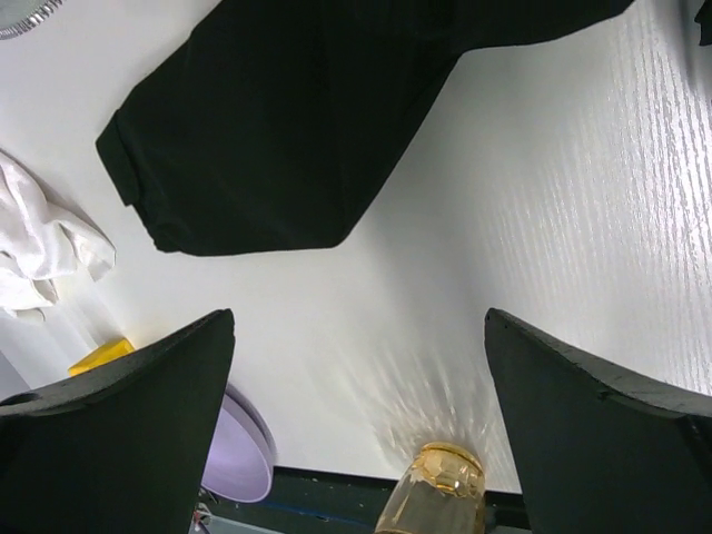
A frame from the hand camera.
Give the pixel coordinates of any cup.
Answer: 434,491
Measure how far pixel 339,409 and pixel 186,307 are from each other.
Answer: 184 mm
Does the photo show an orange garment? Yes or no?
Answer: No
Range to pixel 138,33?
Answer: 303 mm
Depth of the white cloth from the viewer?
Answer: 438 mm
